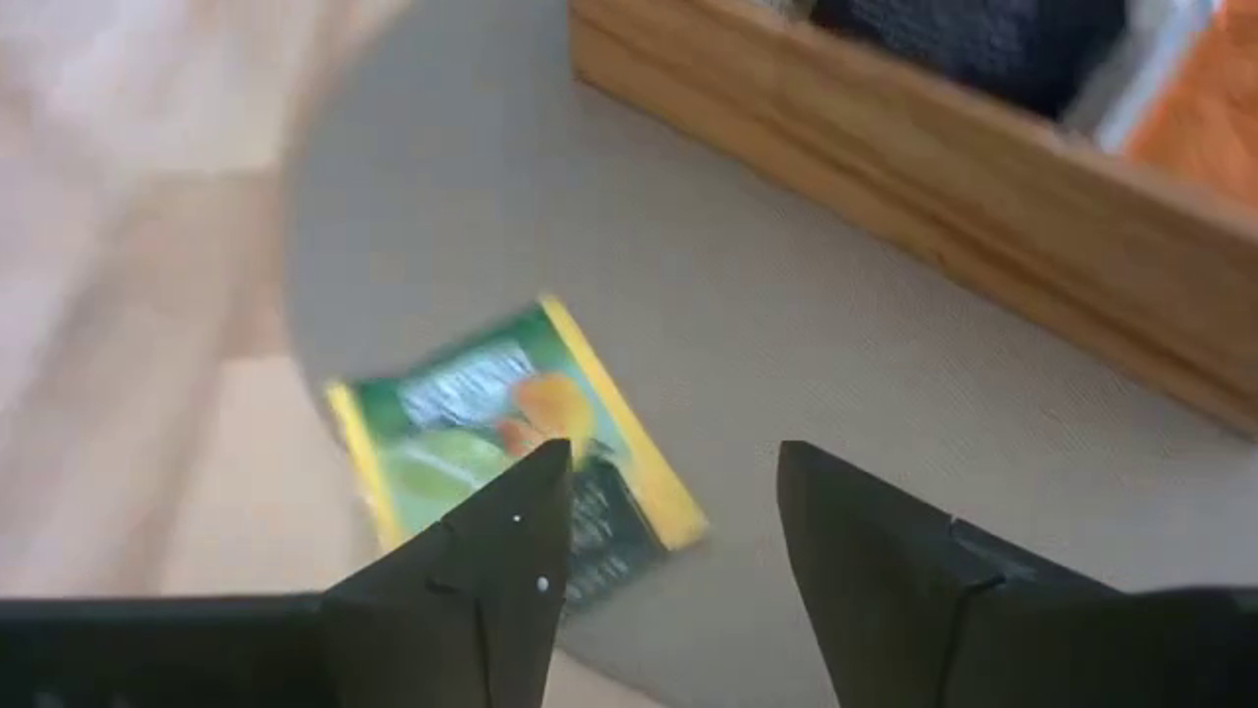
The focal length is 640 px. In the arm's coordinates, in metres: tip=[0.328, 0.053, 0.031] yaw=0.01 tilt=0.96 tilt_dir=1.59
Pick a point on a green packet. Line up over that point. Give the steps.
Green packet: pixel (514, 390)
Going straight down, the gripper lands at: (671, 545)
Gap right in the image ≈ -0.039 m
Gap up in the image ≈ 0.037 m
Image right, in the arm's axes = (cos(yaw), sin(yaw)) = (cos(0.01), sin(0.01)) = (1.000, 0.010)
Image up, in the arm's axes = (-sin(yaw), cos(yaw)) = (-0.010, 1.000)
Move = gap right * image right + gap up * image up = -0.039 * (1.000, 0.010) + 0.037 * (-0.010, 1.000) = (-0.039, 0.037) m
Target = tip + move = (0.328, 0.053) + (-0.039, 0.037) = (0.289, 0.090) m
Length of the move = sqrt((-0.039)^2 + 0.037^2) = 0.054 m
Already lined up (within 0.02 m)? 0.054 >= 0.02, so no
